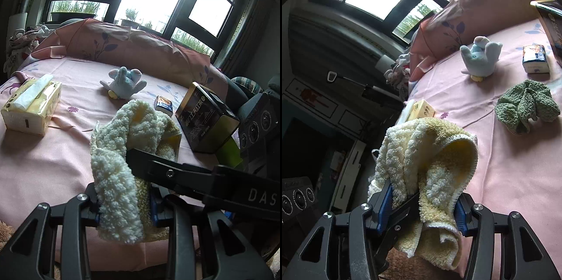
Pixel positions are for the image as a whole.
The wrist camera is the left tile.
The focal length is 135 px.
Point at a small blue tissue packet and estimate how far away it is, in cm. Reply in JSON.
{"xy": [163, 105], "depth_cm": 35.4}
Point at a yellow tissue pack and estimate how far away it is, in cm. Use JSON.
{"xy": [32, 108], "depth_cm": 16.9}
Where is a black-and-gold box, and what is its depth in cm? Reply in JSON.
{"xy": [206, 119], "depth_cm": 26.2}
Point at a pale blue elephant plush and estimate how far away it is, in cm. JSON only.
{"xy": [125, 82], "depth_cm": 31.6}
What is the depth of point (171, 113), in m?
0.351
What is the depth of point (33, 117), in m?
0.171
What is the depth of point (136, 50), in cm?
54.9
